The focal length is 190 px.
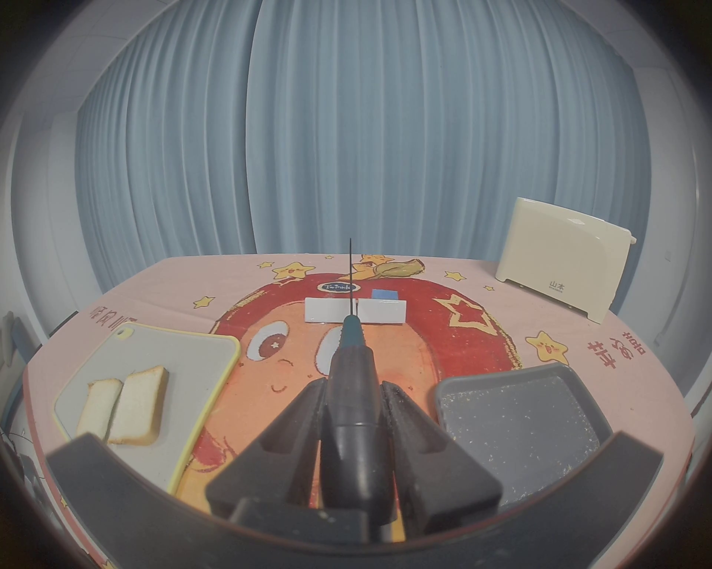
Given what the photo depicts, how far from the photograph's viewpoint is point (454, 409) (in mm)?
118

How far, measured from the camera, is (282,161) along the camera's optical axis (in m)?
0.757

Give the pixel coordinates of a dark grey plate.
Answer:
[518,429]

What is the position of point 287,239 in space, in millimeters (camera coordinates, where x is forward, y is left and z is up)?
(927, 342, 231)

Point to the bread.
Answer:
(125, 407)

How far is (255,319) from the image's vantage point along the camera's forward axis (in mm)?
222

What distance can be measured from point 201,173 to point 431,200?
1.210 meters

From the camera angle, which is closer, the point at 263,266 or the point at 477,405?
the point at 477,405

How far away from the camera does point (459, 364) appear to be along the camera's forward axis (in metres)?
0.160

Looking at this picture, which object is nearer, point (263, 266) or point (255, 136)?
point (263, 266)

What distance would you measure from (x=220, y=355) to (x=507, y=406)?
0.262m

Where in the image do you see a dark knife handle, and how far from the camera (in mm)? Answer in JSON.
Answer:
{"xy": [356, 414], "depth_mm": 59}

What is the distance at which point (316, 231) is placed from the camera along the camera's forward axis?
3.065 feet

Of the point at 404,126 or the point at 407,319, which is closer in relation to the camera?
the point at 407,319

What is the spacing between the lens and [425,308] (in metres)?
0.244

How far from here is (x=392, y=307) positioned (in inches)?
8.30

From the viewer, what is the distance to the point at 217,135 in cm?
67.8

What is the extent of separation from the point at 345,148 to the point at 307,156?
0.180 metres

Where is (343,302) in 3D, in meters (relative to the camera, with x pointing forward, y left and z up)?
(0.214, 0.013, -0.019)

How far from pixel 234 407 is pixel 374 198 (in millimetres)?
859
